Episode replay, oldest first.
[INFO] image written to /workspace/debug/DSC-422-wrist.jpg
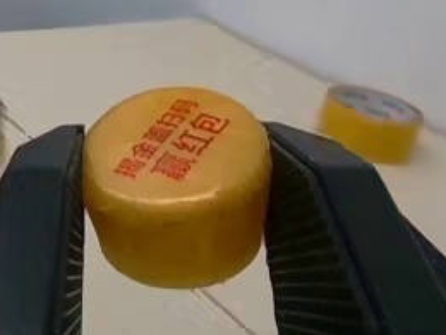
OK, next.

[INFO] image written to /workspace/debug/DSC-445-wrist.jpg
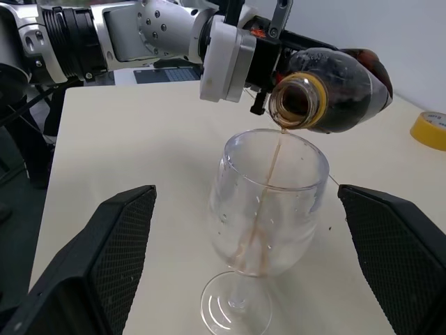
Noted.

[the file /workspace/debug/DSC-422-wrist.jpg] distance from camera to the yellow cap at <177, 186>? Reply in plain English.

It's 8.9 cm away.

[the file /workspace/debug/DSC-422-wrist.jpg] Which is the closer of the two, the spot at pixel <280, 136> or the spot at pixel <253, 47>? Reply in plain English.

The spot at pixel <280, 136> is closest.

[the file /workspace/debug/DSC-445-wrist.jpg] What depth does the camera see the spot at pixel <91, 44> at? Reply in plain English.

Looks like 25.4 cm.

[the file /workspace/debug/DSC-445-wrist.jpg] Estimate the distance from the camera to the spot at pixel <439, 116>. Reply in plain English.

Close to 57.0 cm.

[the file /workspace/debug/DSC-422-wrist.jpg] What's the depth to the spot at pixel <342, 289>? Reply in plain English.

About 7.3 cm from the camera.

